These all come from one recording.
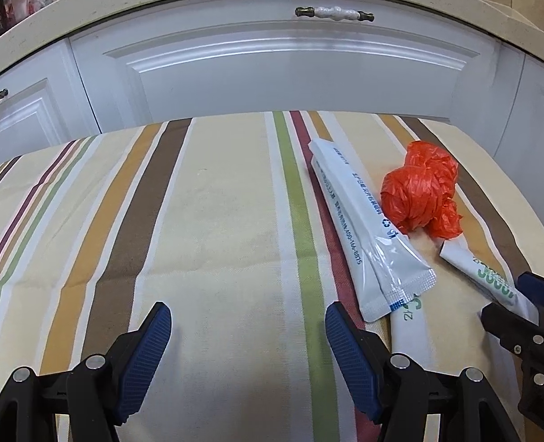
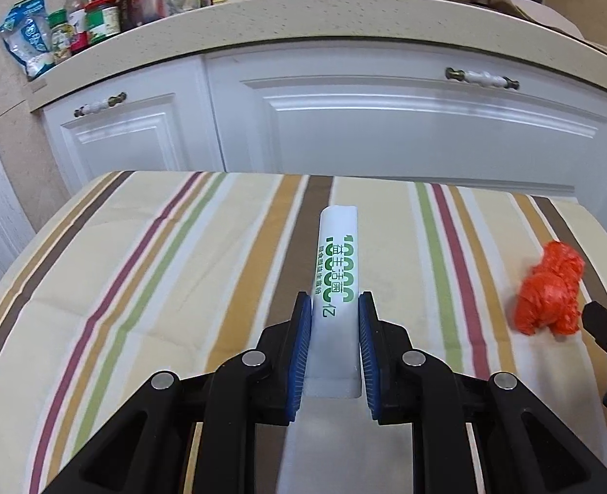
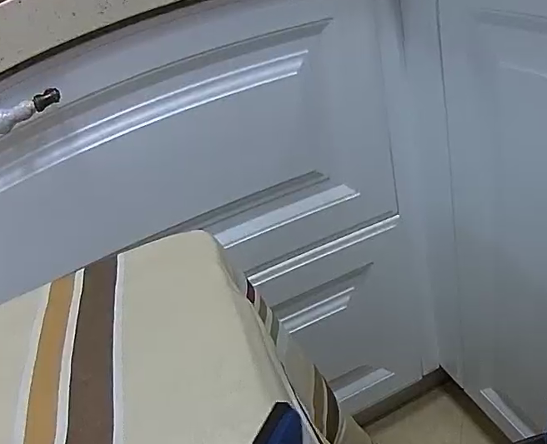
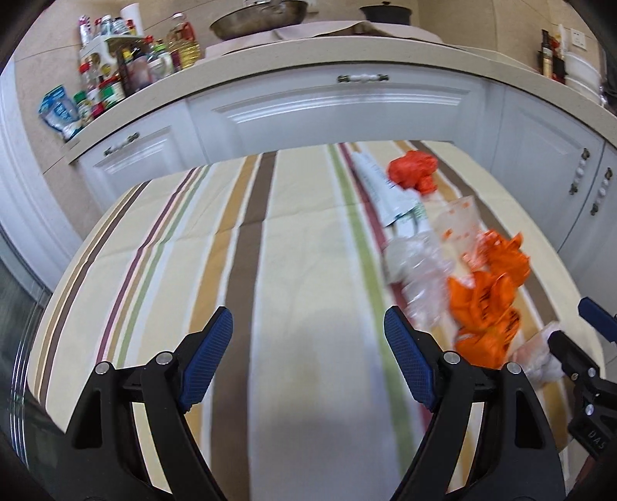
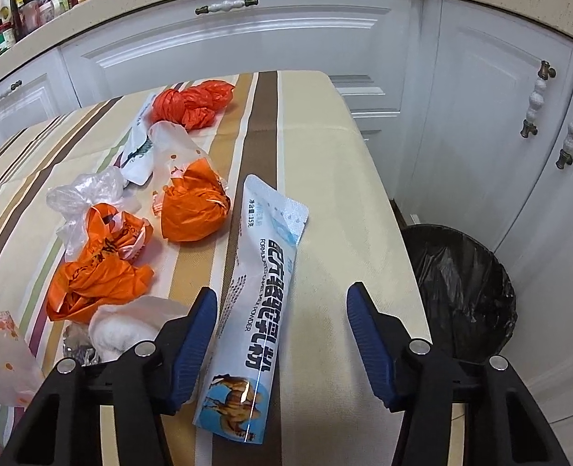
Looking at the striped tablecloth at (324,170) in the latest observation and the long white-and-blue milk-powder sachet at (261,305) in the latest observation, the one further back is the striped tablecloth.
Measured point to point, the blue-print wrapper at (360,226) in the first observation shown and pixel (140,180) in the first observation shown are 7.4 inches apart.
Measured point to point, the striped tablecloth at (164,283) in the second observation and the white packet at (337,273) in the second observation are 7.3 inches apart.
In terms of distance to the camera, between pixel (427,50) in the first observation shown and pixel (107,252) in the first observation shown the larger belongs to pixel (427,50) in the first observation shown.
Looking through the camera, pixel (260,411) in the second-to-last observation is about 5.3 inches away.
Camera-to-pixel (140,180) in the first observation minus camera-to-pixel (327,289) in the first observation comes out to 3.1 inches.
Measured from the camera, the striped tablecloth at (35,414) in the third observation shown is 10.1 inches away.
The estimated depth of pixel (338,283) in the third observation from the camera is 26.1 inches.
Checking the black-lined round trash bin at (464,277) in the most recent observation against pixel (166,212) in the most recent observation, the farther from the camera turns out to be the black-lined round trash bin at (464,277) in the most recent observation.
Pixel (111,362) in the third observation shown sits 11.0 inches from the camera.
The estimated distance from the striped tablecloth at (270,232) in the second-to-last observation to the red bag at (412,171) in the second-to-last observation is 7.2 inches.
